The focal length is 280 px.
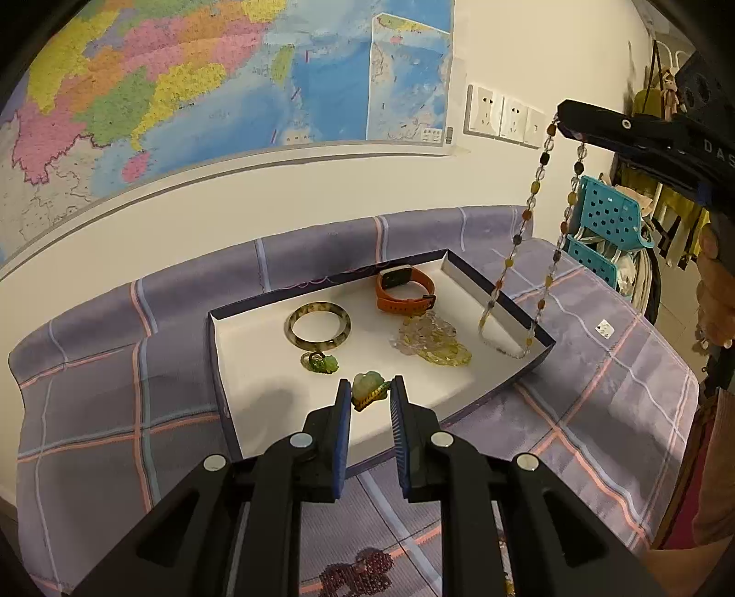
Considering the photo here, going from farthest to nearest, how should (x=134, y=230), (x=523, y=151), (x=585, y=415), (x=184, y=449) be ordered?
(x=523, y=151) > (x=134, y=230) > (x=585, y=415) > (x=184, y=449)

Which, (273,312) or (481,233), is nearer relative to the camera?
(273,312)

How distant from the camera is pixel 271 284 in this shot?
349mm

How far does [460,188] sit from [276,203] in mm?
313

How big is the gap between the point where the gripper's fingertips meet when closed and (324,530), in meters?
0.112

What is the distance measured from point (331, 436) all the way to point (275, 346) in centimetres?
19.2

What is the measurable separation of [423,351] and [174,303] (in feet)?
0.972

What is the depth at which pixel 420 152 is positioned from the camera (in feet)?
1.173

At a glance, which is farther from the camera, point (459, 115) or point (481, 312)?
point (459, 115)

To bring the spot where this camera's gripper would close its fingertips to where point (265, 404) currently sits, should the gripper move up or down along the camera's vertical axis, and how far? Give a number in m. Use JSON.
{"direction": "down", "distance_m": 0.037}

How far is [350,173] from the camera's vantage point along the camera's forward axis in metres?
0.335

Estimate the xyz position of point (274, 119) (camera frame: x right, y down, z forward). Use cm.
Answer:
(-10.4, -22.0, 24.3)

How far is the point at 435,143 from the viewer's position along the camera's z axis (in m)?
0.359

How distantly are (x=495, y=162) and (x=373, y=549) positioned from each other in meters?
0.584

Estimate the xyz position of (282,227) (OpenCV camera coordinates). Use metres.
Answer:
(-0.110, -0.116, 0.337)

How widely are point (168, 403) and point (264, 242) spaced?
220 mm

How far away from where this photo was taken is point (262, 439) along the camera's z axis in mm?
191

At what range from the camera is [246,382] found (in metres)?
0.227

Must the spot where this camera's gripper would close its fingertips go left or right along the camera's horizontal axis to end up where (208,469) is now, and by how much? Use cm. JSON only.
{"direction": "left", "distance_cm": 4.4}

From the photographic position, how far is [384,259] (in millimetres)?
417

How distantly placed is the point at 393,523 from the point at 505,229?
56.2cm

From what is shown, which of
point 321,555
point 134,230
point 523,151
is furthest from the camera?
point 523,151

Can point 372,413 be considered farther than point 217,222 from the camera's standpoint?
No

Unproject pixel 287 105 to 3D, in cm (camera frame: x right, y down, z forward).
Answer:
(-8.9, -23.5, 23.8)

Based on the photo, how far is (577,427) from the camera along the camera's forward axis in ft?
0.660

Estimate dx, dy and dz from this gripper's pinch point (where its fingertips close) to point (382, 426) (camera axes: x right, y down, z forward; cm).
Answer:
(1.2, 5.1, 7.8)

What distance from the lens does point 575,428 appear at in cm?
20.0
